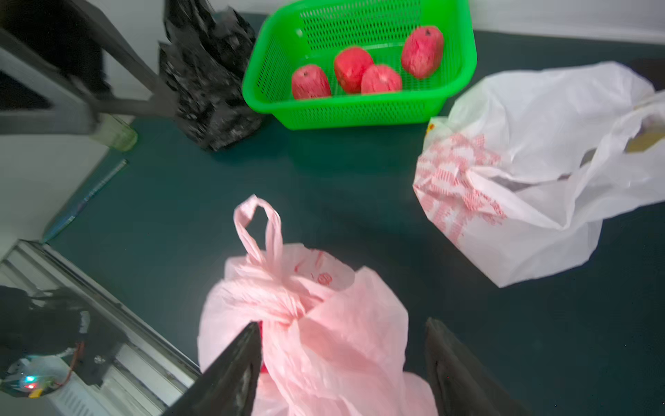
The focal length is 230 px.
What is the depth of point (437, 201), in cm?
30.6
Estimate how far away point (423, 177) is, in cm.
31.9
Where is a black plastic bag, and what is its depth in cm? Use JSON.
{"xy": [204, 61], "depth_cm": 42.6}
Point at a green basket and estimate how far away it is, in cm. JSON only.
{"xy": [310, 29], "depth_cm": 49.7}
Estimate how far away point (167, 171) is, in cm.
51.1
